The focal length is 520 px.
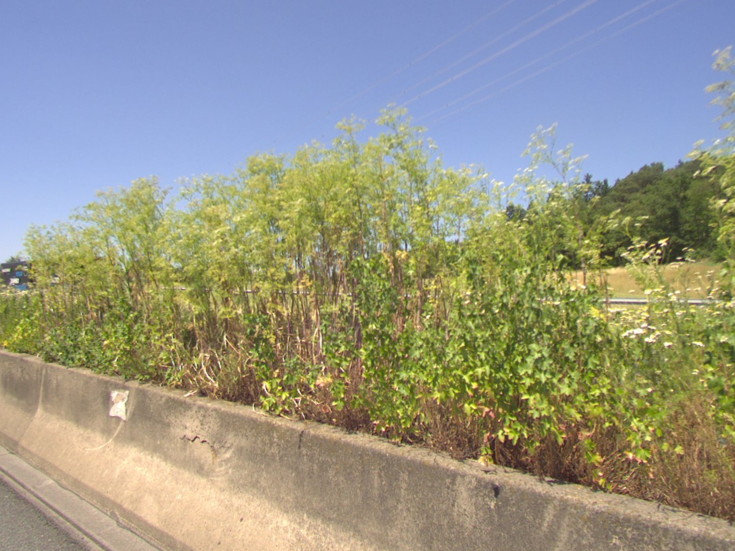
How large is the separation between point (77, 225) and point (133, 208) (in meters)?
1.06

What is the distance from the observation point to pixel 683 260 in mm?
2564

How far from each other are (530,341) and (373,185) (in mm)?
1450

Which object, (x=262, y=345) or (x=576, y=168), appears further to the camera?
(x=262, y=345)

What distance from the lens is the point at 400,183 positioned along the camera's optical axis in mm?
3331

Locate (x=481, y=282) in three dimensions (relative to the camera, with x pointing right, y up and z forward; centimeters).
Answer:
(58, -4, 271)

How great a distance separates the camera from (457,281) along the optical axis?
2862mm

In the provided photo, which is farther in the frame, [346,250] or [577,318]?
[346,250]

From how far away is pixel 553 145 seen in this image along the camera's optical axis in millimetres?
2784

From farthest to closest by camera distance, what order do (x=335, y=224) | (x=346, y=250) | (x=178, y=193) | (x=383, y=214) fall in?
(x=178, y=193) → (x=383, y=214) → (x=346, y=250) → (x=335, y=224)

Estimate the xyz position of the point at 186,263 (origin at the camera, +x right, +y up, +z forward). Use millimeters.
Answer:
(-1556, 98, 4421)

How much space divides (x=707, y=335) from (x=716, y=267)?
639mm

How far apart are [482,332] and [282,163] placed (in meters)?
2.34

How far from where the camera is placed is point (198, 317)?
13.0 feet

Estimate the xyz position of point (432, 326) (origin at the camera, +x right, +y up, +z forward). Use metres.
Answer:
(0.35, -0.27, 2.85)

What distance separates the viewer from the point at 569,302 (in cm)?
205

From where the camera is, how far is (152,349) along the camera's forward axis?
13.7 ft

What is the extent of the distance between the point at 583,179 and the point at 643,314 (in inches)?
27.7

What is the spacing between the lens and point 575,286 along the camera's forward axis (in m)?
2.36

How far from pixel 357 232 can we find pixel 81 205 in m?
2.84

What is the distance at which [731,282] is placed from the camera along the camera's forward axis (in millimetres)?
2611

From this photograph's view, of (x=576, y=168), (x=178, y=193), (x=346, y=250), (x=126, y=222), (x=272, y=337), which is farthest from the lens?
(x=126, y=222)

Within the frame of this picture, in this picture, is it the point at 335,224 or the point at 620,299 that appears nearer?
the point at 620,299
